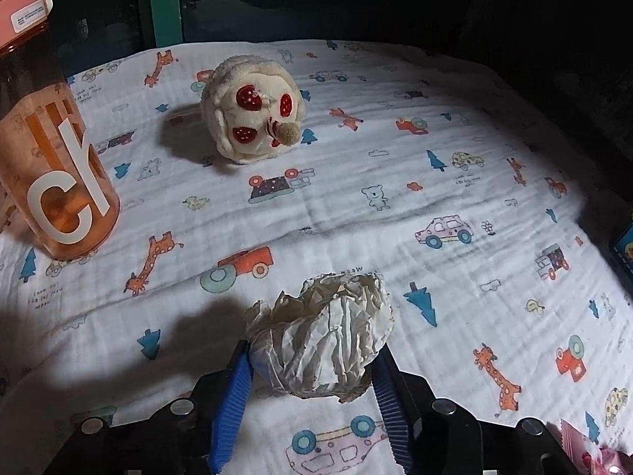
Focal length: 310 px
1. If this photo were rotated 180 degrees, would the printed cloth at (x=412, y=178) end up left of centre?
yes
2. If the gripper traveled in a straight line from the camera to each object, which trip would be longer, the plush toy or the crumpled paper ball?
the plush toy
3. In a camera coordinate system whose z axis points into the scene, would the crumpled paper ball sit at a lower z than the plush toy?
yes
